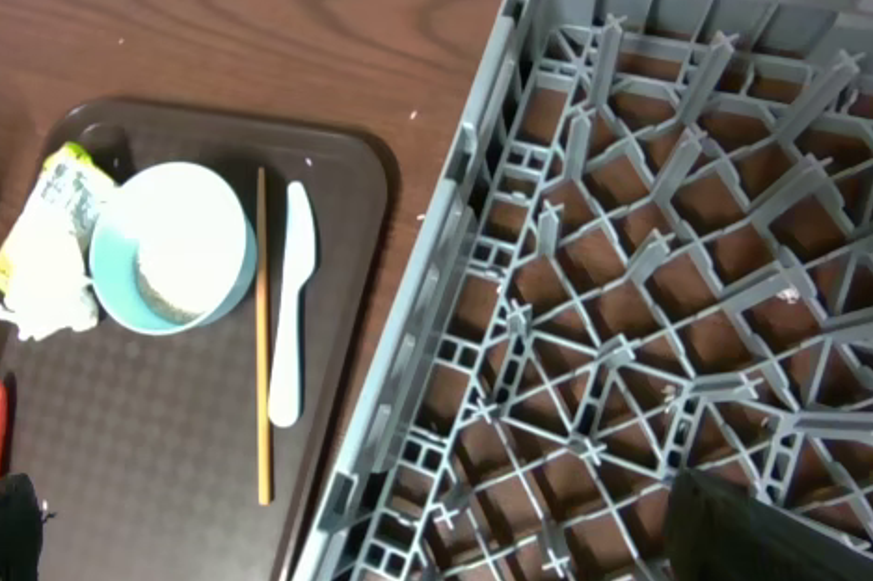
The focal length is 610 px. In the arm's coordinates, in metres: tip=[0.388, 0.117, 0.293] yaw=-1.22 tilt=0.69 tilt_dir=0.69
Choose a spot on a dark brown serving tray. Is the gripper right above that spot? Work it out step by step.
Dark brown serving tray: pixel (166, 555)
Where the gripper would land: (484, 457)
Offset right in the picture ≈ -0.220 m
Offset up in the picture ≈ -0.071 m
Picture right, in the arm's axes = (cos(yaw), sin(yaw)) = (cos(-1.22), sin(-1.22)) = (0.344, -0.939)
Picture up, in the arm's axes = (-sin(yaw), cos(yaw)) = (0.939, 0.344)
Move = offset right · picture right + offset up · picture up = -0.220 · (0.344, -0.939) + (-0.071) · (0.939, 0.344) = (-0.142, 0.182) m
Target = tip + move = (0.388, 0.117) + (-0.142, 0.182) = (0.246, 0.299) m
Length of the move = √((-0.142)² + 0.182²) = 0.231 m
Lined up (within 0.02 m)? 0.231 ≥ 0.02, so no
